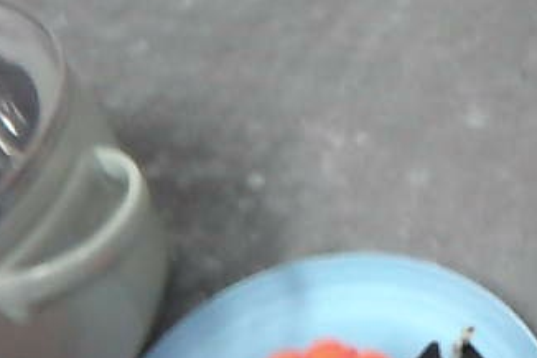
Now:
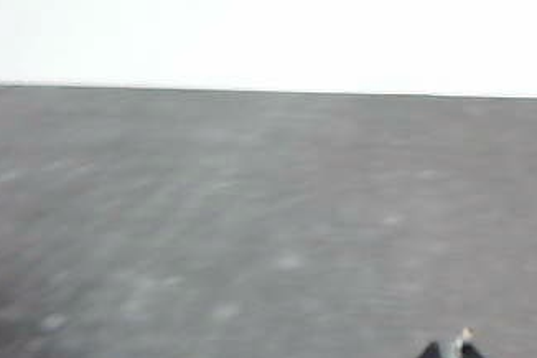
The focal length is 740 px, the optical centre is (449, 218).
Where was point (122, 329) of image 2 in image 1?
[321, 192]
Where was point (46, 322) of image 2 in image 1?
[250, 181]
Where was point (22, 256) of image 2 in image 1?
[215, 102]
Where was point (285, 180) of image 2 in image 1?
[463, 14]
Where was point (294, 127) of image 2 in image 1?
out of view
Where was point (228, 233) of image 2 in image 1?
[410, 81]
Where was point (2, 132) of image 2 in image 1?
out of view
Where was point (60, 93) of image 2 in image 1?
out of view
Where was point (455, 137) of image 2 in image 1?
out of view
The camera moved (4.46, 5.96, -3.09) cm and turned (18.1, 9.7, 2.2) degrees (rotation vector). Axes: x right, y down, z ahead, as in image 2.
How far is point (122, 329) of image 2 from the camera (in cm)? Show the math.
In image 1: (321, 192)
Lens distortion: small
Without the rotation = (321, 192) rotated by (-18.1, -9.7, -2.2) degrees = (181, 445)
Parallax in y = 445 - 329 = 116 px
Pixels from centre = 445 - 218 = 227 px
Depth = (focal length * move down - pixels from centre * move ahead) / parallax = (740 * 5.96 - 227 * (-3.09)) / 116 = (4410.4 - (-701.43)) / 116 = 5111.83 / 116 = 44.1 cm
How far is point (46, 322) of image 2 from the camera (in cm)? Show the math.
In image 1: (250, 181)
Lens distortion: small
Without the rotation = (250, 181) rotated by (-18.1, -9.7, -2.2) degrees = (99, 437)
Parallax in y = 437 - 322 = 115 px
Pixels from centre = 437 - 218 = 219 px
Depth = (focal length * move down - pixels from centre * move ahead) / parallax = (740 * 5.96 - 219 * (-3.09)) / 115 = (4410.4 - (-676.71)) / 115 = 5087.11 / 115 = 44.2 cm
